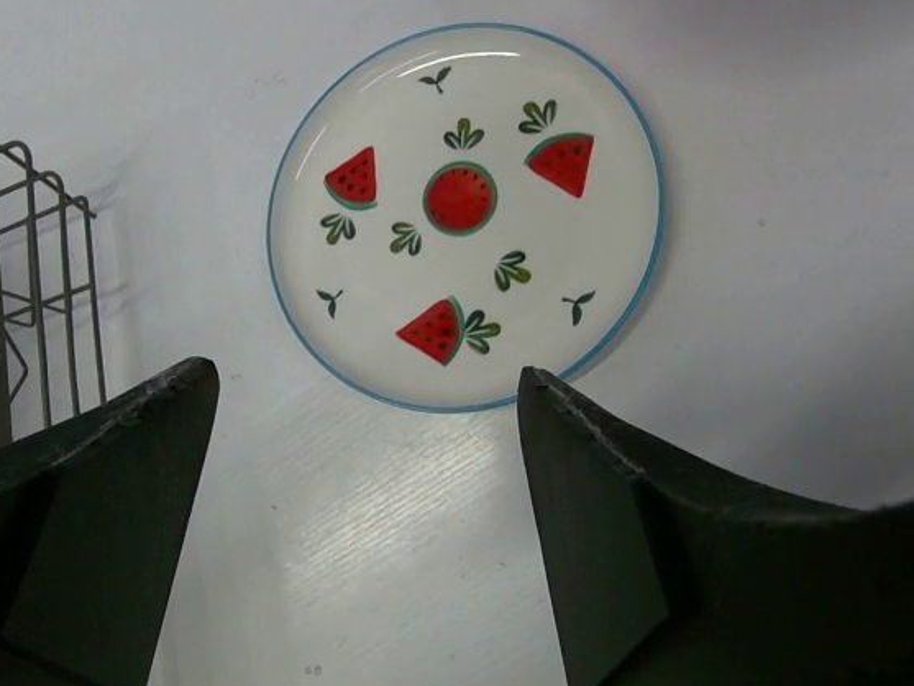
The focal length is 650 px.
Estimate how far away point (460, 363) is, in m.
0.32
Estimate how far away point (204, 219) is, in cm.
39.9
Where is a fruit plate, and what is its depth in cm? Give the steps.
Position in the image: (466, 202)
Endpoints: (278, 295), (652, 137)
Apparent size = √((652 − 278)² + (295 − 137)²) = 406 px
True size ≈ 20.8 cm
Distance from the camera = focal length × true size ÷ apparent size = 650 × 20.8 ÷ 406 = 33.3 cm
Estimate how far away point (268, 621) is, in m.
0.34
